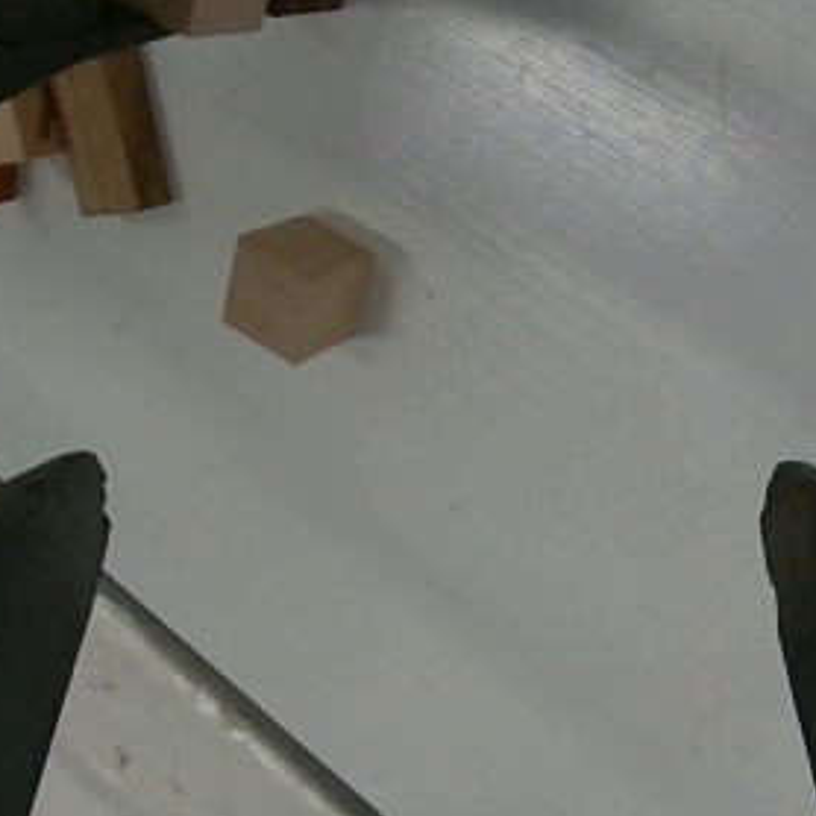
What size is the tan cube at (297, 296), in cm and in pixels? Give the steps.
Real span ≈ 4.3 cm
Edges: (281, 357), (317, 221)
Apparent span = √((317 − 281)² + (357 − 221)²) = 141 px
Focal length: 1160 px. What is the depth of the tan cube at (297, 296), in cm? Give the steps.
Distance = focal length × real span ÷ apparent span = 1160 × 4.3 ÷ 141 = 35.4 cm
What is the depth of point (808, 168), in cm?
27.1
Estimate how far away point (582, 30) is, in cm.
28.9
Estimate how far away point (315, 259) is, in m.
0.334
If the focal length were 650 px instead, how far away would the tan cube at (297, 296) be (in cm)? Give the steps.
Distance = focal length × real span ÷ apparent span = 650 × 4.3 ÷ 141 = 19.8 cm
